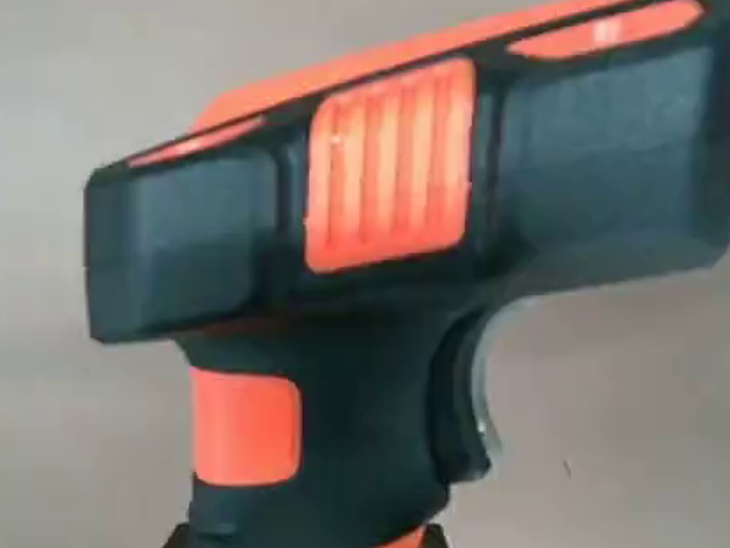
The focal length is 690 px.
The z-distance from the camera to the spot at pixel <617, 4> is 0.092 m.
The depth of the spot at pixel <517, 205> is 0.089 m.
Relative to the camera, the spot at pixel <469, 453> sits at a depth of 0.118 m.
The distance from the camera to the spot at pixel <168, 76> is 0.399 m.
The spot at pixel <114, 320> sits 0.103 m from the camera.
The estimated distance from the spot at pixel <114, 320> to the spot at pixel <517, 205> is 0.061 m.
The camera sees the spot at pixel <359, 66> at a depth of 0.102 m.
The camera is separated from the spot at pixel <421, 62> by 0.094 m.
